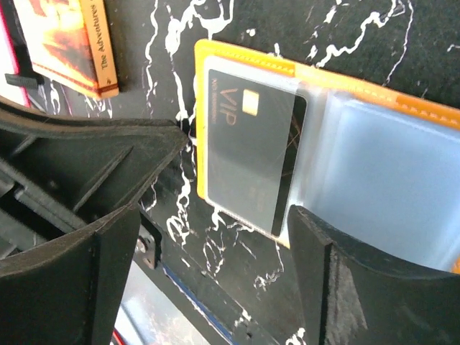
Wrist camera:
The scene depth at the credit card at (253, 155) is sixteen centimetres.
The left/right displacement of the credit card at (253, 155) relative to the tool tip is two centimetres right.
